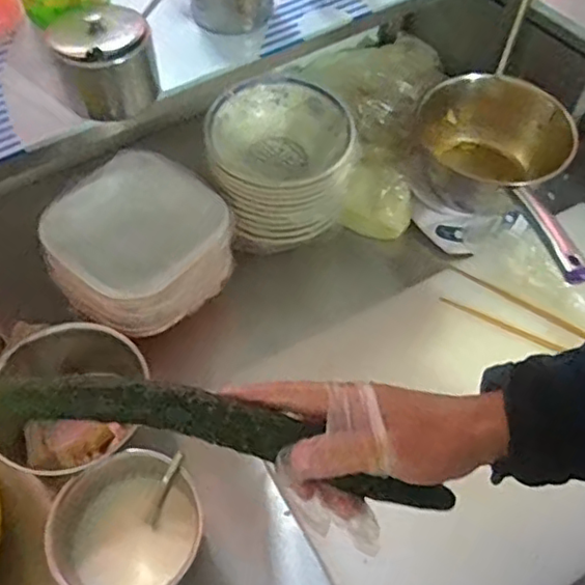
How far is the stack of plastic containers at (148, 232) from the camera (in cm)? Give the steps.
Endpoints: (68, 301), (215, 192)
Physical span ≈ 21.5 cm
Apparent span = sqrt((215 - 68)^2 + (301 - 192)^2) = 183 px
Focal length ≈ 650 px
Depth = focal length * physical span / apparent span = 650 * 21.5 / 183 = 76.4 cm
